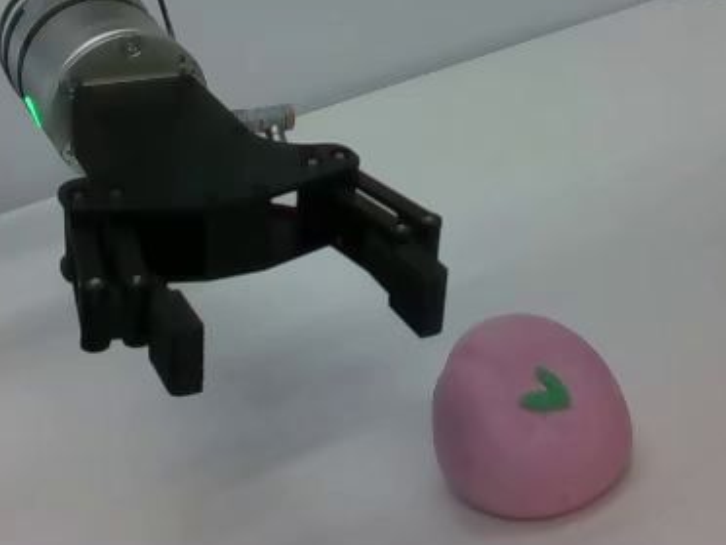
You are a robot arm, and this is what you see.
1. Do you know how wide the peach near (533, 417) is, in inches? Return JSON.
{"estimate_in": 2.5}
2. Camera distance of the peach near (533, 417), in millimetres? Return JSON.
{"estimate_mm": 378}
